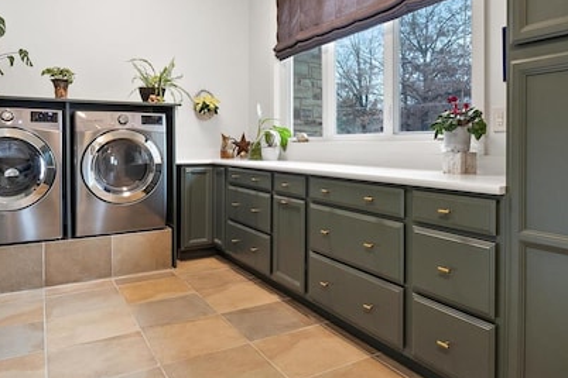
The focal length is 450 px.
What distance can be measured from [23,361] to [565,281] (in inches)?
92.2

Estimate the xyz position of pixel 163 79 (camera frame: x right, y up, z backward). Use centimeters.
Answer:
(-106, 98, -405)

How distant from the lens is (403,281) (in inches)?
79.1

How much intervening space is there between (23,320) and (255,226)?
1462 mm

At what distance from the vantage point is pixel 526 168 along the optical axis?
57.3 inches

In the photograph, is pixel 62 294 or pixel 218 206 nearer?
pixel 62 294

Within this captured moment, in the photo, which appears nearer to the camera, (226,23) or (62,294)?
(62,294)

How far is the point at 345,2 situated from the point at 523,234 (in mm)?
2304

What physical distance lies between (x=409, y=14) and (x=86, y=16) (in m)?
2.77

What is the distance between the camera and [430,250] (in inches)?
73.1

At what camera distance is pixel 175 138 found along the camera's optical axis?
13.4 ft

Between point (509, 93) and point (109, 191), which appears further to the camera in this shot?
point (109, 191)

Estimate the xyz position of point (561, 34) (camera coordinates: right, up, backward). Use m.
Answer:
(0.88, 0.49, -1.33)

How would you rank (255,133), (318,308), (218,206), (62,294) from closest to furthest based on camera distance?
(318,308) < (62,294) < (218,206) < (255,133)

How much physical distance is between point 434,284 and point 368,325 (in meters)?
0.51

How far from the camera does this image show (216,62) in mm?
4519

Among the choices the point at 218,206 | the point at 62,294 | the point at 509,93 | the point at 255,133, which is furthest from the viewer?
the point at 255,133

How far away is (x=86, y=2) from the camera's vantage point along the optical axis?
12.9 feet

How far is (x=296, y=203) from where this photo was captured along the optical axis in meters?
2.78

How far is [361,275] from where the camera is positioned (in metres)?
2.27

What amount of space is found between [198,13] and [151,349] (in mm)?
3215

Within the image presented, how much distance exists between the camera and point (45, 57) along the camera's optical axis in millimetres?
3831

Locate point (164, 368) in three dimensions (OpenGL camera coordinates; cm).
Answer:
(-53, -81, -218)
